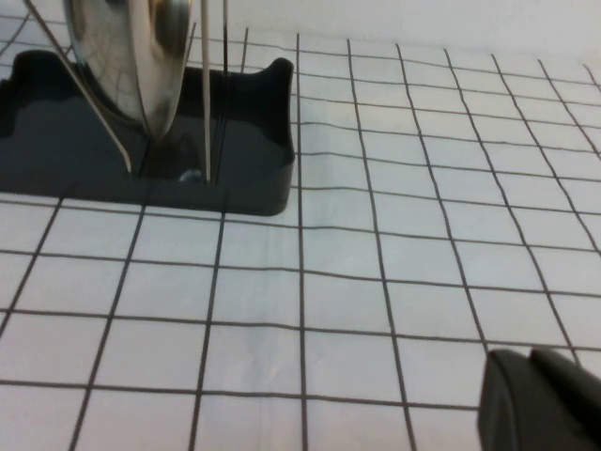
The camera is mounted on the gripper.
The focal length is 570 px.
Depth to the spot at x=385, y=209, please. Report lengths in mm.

392 millimetres

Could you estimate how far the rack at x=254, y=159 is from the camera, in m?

0.411 metres

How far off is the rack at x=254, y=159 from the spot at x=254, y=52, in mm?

172 millimetres

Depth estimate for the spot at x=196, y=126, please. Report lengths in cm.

43.4 centimetres

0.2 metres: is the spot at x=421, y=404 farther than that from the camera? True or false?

true

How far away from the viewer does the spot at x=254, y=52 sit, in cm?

53.7 centimetres

